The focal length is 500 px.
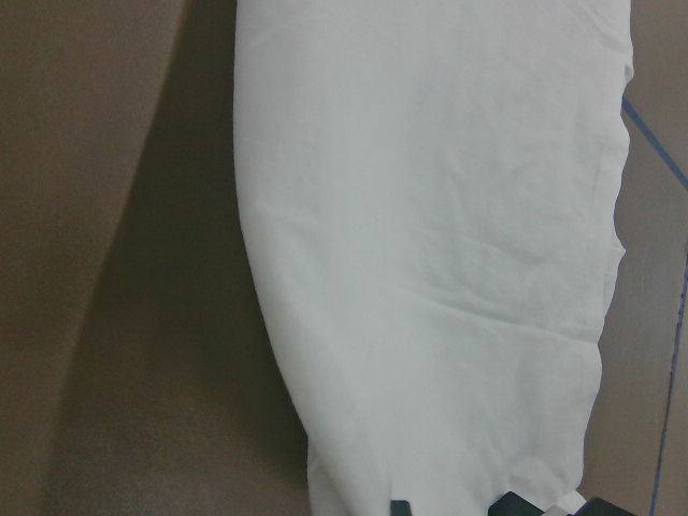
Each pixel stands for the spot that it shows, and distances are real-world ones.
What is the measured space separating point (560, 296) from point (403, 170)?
16.7 centimetres

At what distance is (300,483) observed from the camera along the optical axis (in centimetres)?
22.1

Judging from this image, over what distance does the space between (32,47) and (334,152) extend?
0.380 ft

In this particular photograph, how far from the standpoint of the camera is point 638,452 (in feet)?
1.473

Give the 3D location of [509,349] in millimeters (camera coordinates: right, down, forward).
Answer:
(102, 55, 310)

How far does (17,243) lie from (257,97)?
0.100 m

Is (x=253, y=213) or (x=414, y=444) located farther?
(x=414, y=444)

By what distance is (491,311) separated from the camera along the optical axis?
298 mm

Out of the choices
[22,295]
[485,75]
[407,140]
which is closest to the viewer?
[22,295]

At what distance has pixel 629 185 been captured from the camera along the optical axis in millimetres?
428

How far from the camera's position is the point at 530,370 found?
0.325 meters

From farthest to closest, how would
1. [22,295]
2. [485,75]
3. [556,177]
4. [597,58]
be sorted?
[597,58] > [556,177] > [485,75] > [22,295]

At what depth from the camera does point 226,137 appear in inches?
7.70

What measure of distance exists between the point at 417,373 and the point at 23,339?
176 millimetres

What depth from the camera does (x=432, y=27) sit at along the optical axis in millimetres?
263

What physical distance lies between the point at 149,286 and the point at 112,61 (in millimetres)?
78

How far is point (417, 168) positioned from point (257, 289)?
4.39 inches

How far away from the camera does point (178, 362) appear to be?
0.185 meters

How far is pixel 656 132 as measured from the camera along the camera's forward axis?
0.463 m

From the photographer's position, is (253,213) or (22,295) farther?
(253,213)

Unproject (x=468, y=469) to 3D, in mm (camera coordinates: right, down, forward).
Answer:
(69, 116, 279)

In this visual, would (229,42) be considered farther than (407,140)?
No

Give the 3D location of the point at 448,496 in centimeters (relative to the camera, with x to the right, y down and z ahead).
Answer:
(5.6, 12.6, 26.7)
